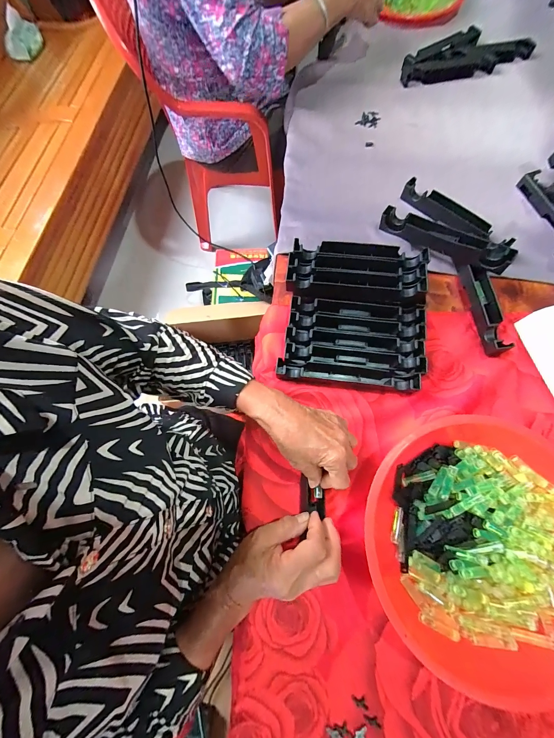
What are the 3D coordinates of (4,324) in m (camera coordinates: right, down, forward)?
(-0.185, -0.030, 0.191)

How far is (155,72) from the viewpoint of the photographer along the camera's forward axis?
680mm

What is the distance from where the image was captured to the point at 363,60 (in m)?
0.644

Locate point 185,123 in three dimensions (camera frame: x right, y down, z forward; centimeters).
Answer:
(-23.5, -63.1, 72.5)

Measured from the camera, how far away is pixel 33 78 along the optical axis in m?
1.244

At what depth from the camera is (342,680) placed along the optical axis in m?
0.316

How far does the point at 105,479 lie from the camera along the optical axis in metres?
0.208

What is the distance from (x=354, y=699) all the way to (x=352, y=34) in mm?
1223

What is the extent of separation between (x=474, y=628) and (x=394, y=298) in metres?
0.391

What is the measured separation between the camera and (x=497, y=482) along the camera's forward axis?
329mm

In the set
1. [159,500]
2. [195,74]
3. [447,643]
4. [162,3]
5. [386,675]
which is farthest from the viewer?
[195,74]

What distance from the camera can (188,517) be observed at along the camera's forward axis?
30.6 centimetres

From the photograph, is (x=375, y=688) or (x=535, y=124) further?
(x=535, y=124)

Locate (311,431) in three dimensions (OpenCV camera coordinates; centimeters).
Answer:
(3.6, 6.4, 29.2)

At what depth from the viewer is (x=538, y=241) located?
1.537 ft

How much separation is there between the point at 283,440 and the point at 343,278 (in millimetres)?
246

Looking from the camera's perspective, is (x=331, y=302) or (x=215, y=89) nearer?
(x=331, y=302)

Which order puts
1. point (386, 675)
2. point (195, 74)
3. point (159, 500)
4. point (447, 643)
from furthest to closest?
point (195, 74) → point (386, 675) → point (447, 643) → point (159, 500)

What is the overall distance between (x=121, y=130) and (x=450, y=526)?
67.37 inches

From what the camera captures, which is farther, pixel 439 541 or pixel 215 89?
pixel 215 89

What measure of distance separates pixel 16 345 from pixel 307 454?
0.816 ft

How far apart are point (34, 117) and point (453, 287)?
1.509 m

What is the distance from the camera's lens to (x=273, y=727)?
31.2 centimetres
